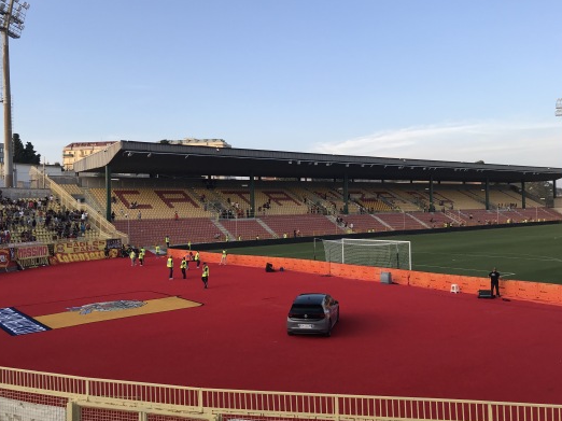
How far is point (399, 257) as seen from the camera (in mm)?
37178

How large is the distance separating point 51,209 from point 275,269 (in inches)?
1042

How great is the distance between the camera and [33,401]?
10126 mm

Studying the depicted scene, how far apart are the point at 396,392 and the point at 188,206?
173 feet

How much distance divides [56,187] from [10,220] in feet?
34.5

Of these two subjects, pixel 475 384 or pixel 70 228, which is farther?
pixel 70 228

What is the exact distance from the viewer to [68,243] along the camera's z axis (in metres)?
41.2

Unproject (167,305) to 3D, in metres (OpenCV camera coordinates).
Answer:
(-5.12, 4.27, 22.16)

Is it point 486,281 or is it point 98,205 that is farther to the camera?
point 98,205

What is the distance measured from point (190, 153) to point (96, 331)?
3655 centimetres

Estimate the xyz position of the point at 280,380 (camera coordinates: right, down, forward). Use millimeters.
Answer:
(-11, 4179, 12006)

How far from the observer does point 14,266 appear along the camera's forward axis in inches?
1421

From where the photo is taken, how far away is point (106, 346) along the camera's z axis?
1541 cm

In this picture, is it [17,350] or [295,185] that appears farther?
[295,185]

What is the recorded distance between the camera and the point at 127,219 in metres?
53.7

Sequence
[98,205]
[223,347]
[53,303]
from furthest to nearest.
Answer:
[98,205] > [53,303] > [223,347]

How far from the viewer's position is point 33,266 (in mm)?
37736

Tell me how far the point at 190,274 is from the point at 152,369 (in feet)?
65.8

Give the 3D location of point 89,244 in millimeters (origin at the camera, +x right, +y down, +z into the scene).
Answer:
(-16566, 2989, 42782)

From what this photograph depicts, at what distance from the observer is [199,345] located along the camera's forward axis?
15376mm

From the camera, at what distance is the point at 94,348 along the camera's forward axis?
1520 centimetres

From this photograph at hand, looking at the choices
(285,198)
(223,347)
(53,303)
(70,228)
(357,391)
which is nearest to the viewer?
(357,391)

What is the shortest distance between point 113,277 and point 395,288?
58.7ft
